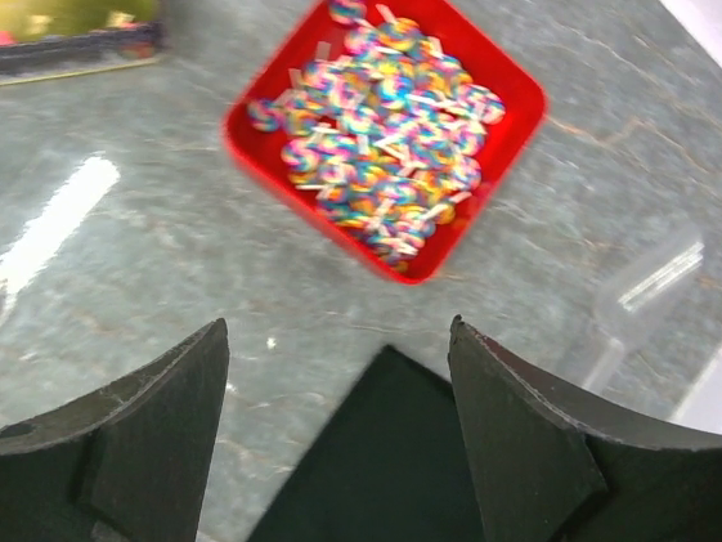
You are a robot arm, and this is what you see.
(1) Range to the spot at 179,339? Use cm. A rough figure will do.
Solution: about 38 centimeters
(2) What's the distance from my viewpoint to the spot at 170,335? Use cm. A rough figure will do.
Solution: about 38 centimeters
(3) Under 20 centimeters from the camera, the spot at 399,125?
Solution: no
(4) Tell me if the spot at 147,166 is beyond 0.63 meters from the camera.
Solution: no
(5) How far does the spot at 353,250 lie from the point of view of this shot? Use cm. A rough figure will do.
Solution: about 38 centimeters
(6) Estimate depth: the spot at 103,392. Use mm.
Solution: about 94 millimeters
